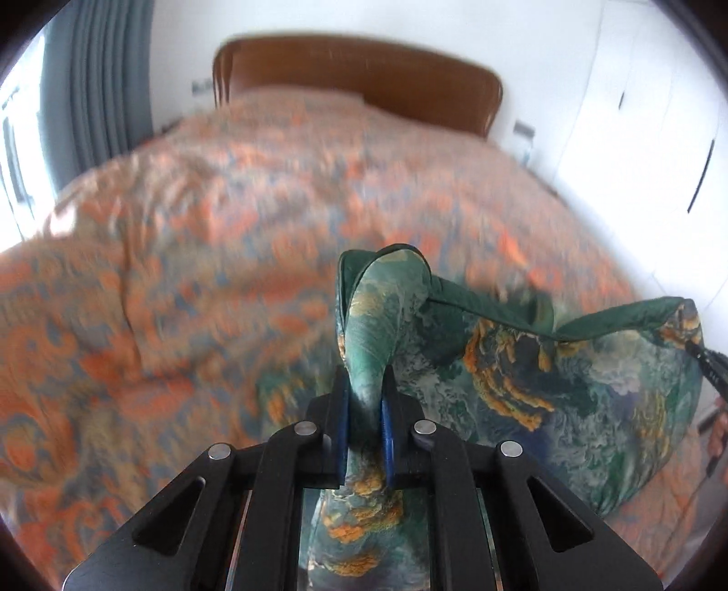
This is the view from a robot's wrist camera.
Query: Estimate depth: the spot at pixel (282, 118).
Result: Roughly 38.0 inches
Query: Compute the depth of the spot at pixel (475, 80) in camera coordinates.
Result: Roughly 47.9 inches
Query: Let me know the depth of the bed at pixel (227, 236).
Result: Roughly 14.9 inches
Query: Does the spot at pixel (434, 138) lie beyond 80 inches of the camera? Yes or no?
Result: No
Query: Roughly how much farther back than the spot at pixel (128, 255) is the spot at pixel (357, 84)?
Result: Roughly 35.9 inches
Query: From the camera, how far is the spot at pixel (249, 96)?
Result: Roughly 40.6 inches
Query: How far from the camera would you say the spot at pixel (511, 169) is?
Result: Roughly 41.4 inches
